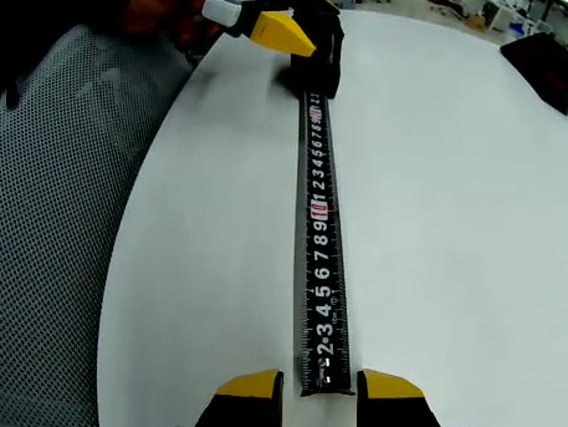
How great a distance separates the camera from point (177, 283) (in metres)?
0.155

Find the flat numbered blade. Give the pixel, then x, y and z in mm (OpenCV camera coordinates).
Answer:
[320, 211], at (23, -2, 165)

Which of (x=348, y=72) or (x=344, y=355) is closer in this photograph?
(x=344, y=355)

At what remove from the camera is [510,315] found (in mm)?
118

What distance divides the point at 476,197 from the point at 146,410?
281mm

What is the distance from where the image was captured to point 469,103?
229 mm

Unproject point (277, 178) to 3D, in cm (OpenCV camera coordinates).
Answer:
(-0.5, -2.5, 18.8)

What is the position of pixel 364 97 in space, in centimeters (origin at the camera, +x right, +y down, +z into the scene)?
(7.5, -11.5, 23.2)

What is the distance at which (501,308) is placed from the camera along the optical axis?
0.401 ft

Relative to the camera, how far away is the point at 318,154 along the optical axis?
0.628 feet

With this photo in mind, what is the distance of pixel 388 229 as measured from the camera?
160 mm

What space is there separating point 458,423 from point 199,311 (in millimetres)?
172

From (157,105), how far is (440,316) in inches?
13.25

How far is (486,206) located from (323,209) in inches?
5.20

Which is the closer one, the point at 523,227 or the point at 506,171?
the point at 523,227

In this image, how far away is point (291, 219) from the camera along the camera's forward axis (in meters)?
0.170

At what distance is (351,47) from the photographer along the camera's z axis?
0.971ft

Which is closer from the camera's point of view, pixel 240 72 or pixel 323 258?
pixel 323 258
